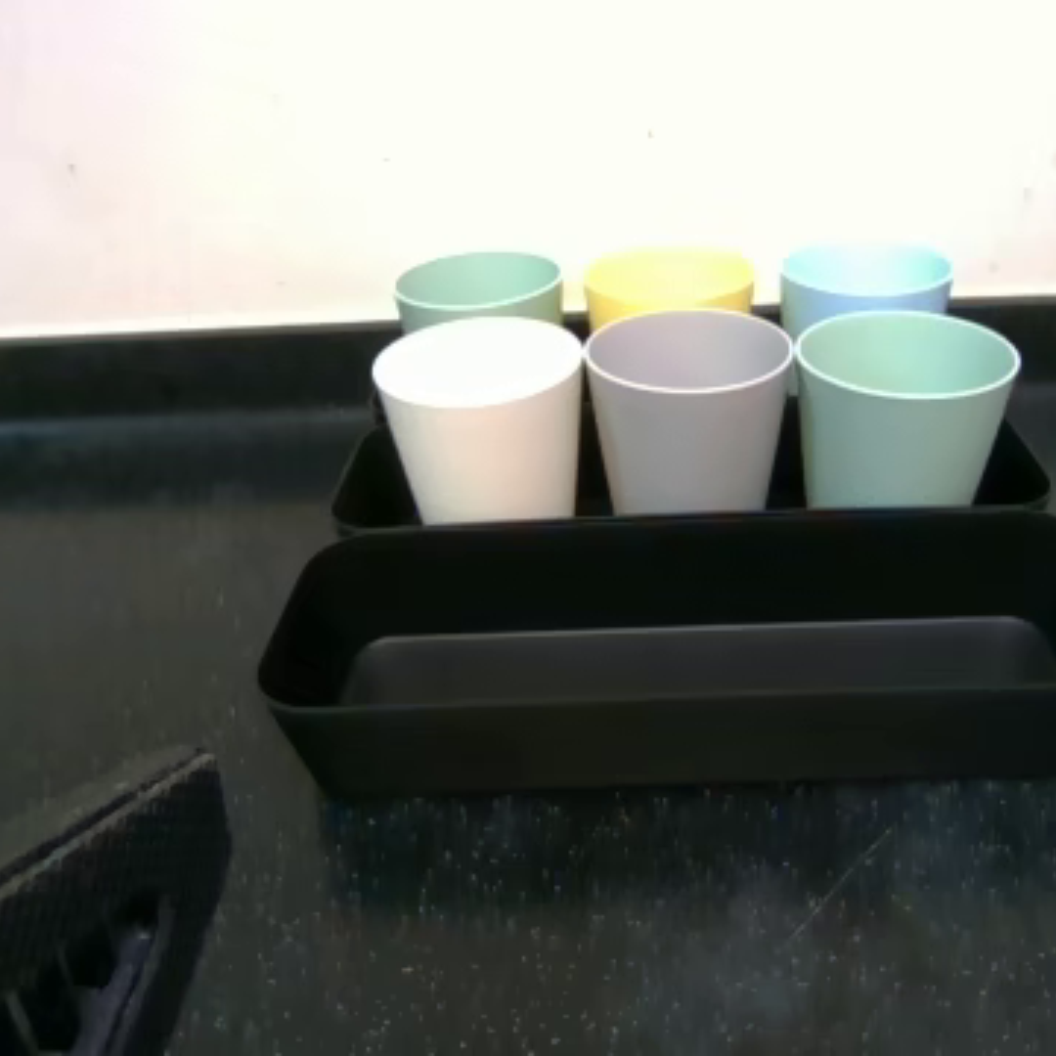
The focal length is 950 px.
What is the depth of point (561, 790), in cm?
29.8
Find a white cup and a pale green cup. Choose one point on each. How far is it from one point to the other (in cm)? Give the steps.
White cup: pixel (494, 356), depth ≈ 39.5 cm
Pale green cup: pixel (904, 371), depth ≈ 40.2 cm
Difference in the image plane ≈ 17.3 cm
Depth difference = 40.2 − 39.5 = 0.7 cm
Total distance = √(difference in the image plane² + depth difference²) = √(17.3² + 0.7²) = 17.3 cm
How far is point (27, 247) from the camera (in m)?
0.527
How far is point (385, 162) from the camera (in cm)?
50.4
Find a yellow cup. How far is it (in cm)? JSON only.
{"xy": [717, 274], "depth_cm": 49.5}
